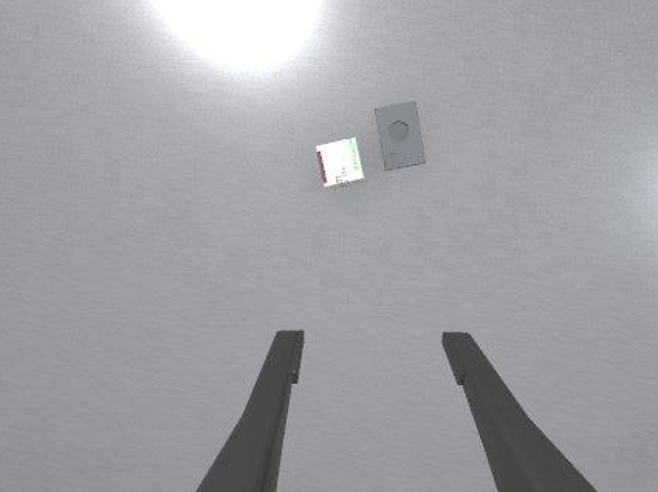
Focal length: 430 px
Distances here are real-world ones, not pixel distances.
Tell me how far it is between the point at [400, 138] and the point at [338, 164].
Approximately 10 cm
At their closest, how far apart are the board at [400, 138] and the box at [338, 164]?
Approximately 2 cm
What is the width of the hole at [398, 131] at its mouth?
Approximately 2 cm
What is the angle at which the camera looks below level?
Approximately 81 degrees
